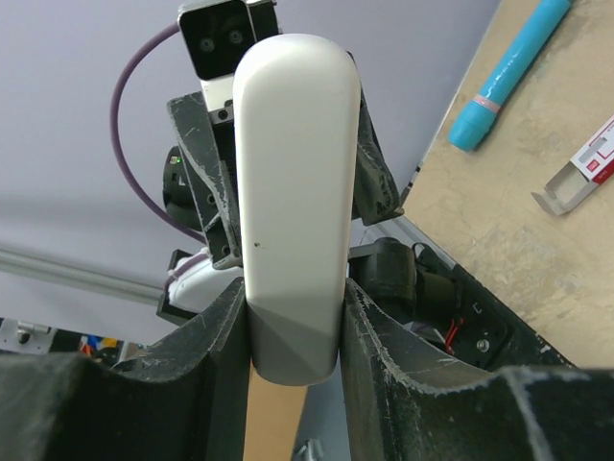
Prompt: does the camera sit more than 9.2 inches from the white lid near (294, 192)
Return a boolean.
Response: false

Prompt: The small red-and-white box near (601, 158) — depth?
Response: 15.3 inches

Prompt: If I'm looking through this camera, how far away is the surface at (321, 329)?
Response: 4.7 inches

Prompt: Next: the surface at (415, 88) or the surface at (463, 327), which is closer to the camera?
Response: the surface at (463, 327)

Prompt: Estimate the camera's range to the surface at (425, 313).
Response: 19.4 inches

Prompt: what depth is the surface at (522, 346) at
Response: 16.7 inches

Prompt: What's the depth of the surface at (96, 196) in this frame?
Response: 26.6 inches

